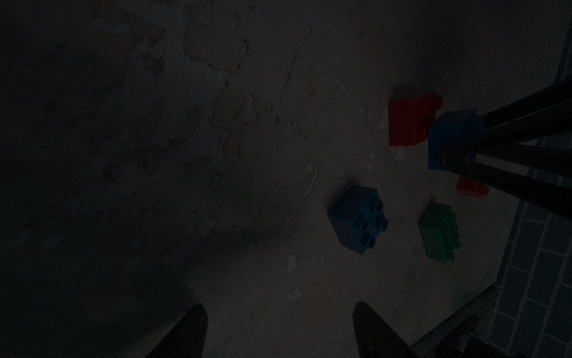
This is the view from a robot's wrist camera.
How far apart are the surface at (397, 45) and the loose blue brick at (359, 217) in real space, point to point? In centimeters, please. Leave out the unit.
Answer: 12.1
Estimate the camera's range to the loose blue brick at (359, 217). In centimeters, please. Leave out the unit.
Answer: 12.6
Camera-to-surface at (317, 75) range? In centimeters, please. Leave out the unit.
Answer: 11.4
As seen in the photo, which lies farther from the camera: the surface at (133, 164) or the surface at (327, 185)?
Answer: surface at (327, 185)
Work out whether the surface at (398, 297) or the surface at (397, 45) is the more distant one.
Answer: surface at (398, 297)
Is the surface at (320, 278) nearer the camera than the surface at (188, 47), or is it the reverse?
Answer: surface at (188, 47)
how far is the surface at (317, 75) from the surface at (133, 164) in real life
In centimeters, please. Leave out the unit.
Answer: 10.1
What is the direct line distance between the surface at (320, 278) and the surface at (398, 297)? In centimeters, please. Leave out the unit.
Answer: 13.8
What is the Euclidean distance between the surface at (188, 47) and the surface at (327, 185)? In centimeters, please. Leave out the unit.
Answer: 10.0
